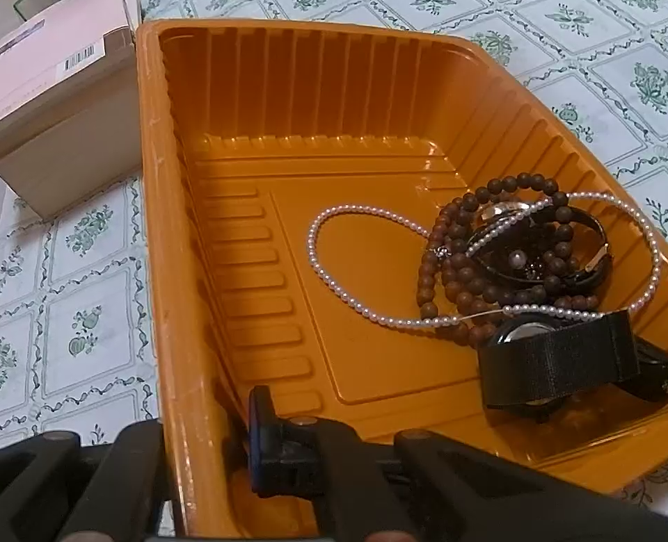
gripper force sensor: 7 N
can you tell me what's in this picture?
an orange plastic tray on a patterned tablecloth holds a pearl necklace, brown beaded bracelets and black-strapped items, with a pink-topped box beside it and black gripper parts at the bottom edge.

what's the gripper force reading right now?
the gripper force reads 7 N.

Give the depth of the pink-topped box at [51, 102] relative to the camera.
It's about 12.7 in away.

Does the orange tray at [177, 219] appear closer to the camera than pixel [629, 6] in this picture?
Yep.

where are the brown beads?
they're in the orange tray, tangled up with the pearl necklace.

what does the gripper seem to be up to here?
it looks like it's picking up or sorting accessories.

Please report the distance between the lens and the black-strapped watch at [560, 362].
The depth is 6.4 in.

